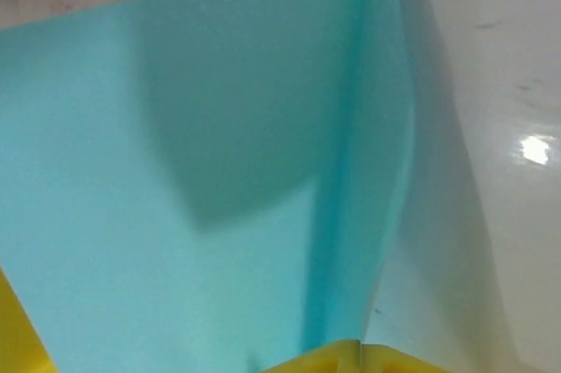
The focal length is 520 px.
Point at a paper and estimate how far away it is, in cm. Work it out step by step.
Location: (178, 164)
Edge pixels: (1, 264), (412, 140)
Apparent span = sqrt((412 - 1)**2 + (264 - 140)**2) = 429 px
Physical span ~ 8.1 cm
Depth = focal length * physical span / apparent span = 520 * 8.1 / 429 = 9.8 cm
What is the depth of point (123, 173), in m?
0.102
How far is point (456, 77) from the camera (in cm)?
9.2
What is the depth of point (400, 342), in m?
0.103
